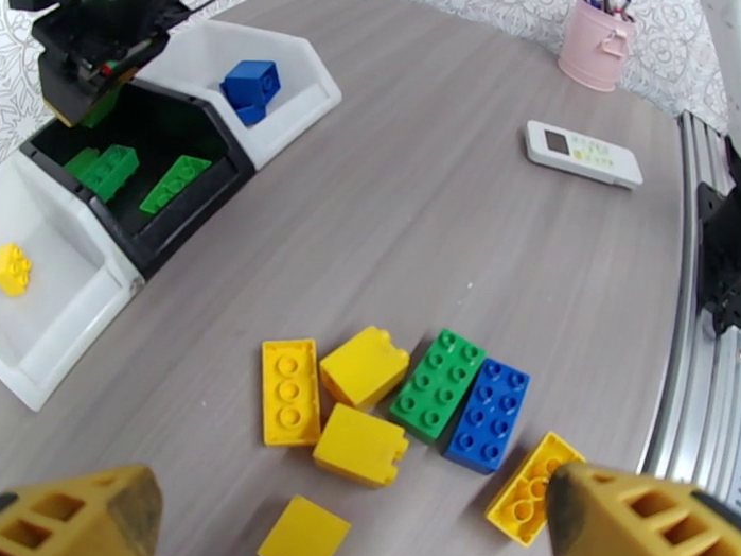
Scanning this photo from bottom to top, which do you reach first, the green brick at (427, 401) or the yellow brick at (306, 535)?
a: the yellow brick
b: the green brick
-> a
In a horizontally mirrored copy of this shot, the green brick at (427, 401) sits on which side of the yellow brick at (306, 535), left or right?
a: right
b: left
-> b
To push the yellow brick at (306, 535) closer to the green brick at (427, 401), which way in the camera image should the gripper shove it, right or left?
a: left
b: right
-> b
